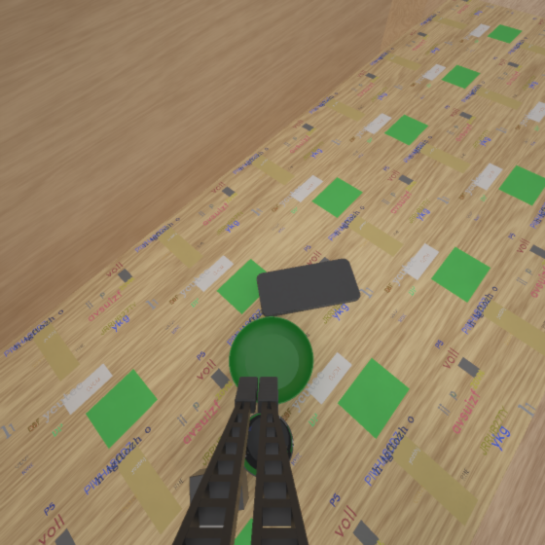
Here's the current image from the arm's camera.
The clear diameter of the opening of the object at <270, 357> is 10.8 centimetres.
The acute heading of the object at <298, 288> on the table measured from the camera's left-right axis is 10°.
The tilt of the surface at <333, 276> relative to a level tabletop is 0°.
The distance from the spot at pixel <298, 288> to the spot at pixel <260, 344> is 10.0 centimetres.
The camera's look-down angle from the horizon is 64°.
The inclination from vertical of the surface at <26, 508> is 90°.
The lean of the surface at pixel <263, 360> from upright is 90°.
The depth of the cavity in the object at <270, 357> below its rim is 2.6 centimetres.
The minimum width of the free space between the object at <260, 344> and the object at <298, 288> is 1.4 centimetres.
